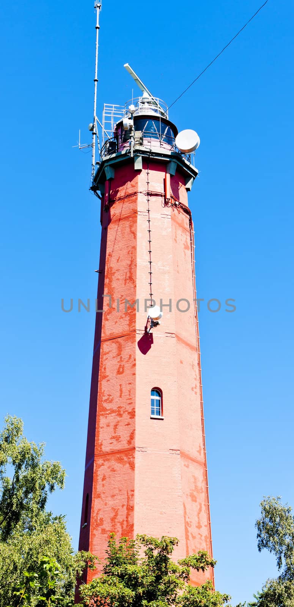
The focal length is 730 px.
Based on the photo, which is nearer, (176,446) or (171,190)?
(176,446)

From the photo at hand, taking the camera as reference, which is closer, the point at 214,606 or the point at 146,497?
the point at 214,606

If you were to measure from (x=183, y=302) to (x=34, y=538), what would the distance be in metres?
12.1

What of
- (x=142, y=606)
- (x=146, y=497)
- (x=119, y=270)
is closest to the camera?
(x=142, y=606)

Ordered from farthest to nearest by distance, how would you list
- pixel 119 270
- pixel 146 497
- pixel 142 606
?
pixel 119 270
pixel 146 497
pixel 142 606

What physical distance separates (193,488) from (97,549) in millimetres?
4373

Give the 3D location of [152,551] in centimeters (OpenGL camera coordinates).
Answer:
(18, -792, -2327)

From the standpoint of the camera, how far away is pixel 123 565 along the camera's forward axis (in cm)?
2262

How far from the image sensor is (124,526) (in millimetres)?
26203

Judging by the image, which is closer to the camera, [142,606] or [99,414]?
[142,606]

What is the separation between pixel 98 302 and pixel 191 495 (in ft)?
30.5

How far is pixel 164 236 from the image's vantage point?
32.1 m

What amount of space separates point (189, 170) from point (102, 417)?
42.2 ft

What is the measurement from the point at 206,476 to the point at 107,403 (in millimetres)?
5023

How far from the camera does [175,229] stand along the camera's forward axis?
32.9 m

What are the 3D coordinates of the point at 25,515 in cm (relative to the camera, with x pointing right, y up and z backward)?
(-586, -1026, -3525)

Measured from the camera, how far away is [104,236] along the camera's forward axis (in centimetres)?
3353

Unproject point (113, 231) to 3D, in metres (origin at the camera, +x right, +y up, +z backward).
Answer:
(-1.50, 3.25, -32.72)

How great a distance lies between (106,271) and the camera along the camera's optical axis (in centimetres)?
3203

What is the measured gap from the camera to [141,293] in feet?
100.0

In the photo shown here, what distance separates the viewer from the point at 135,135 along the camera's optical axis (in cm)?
3391

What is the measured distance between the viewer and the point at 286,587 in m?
36.3

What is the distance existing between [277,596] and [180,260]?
17802 millimetres
